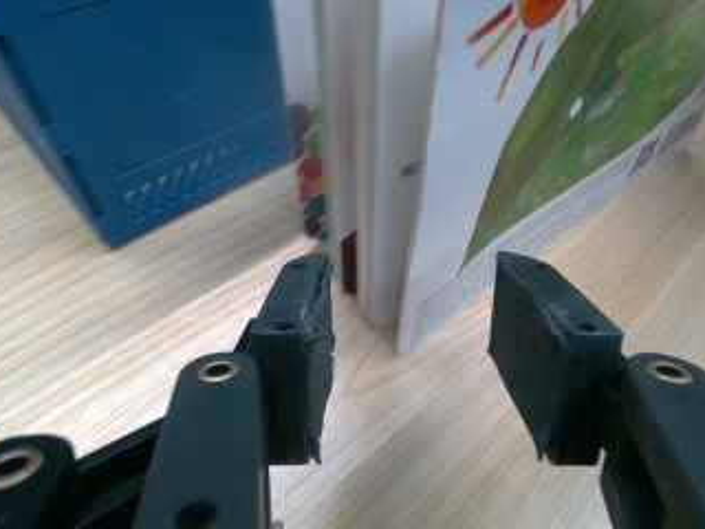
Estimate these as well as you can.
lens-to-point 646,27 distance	12.4cm
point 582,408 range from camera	6.5cm
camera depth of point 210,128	17.7cm
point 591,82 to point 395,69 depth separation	2.8cm
